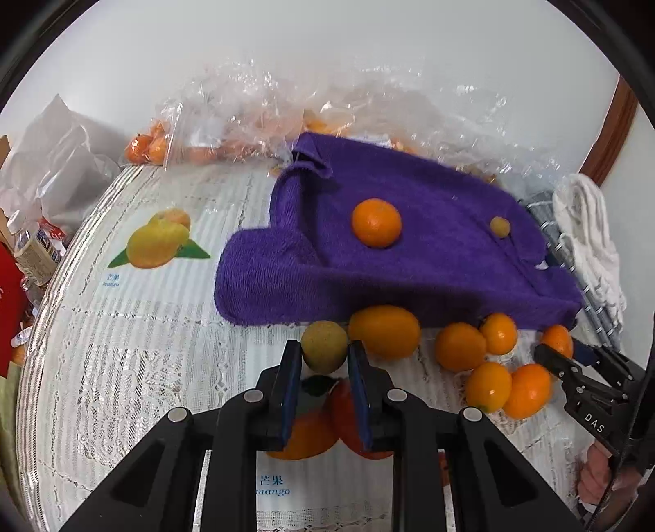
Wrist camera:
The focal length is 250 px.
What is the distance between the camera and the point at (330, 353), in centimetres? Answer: 11.3 centimetres
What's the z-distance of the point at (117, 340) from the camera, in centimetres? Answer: 11.5 centimetres
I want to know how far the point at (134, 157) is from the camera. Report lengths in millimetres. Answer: 215 millimetres
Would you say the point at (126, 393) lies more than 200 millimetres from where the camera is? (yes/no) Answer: No
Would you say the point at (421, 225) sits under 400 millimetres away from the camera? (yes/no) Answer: Yes
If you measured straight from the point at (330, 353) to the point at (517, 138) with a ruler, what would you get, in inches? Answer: 20.2 inches
